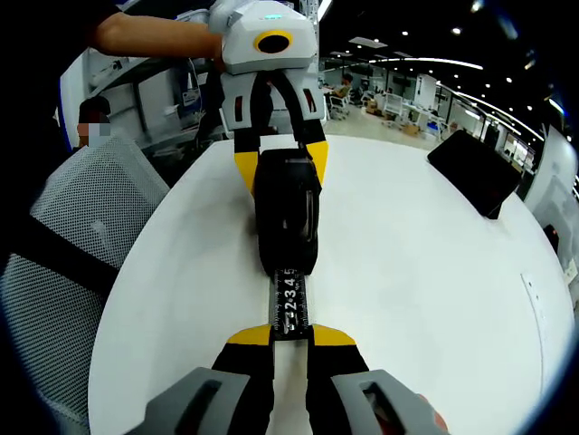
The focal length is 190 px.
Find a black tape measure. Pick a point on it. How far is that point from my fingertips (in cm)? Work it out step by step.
Where the fingertips would meet: pixel (298, 317), depth ~ 12.5 cm
Black tape measure: pixel (290, 308), depth ~ 12.5 cm
Forward = object depth - fingertip depth = 12.5 - 12.5 = 0.0 cm
Right of the fingertips ~ -0.5 cm
Down from the fingertips ~ -0.8 cm
Distance = sqrt(forward**2 + right**2 + down**2) = sqrt(0.0**2 + (-0.5)**2 + (-0.8)**2) = 0.9 cm
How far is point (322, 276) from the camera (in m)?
0.16
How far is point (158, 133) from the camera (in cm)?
107.3
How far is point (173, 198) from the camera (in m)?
0.27
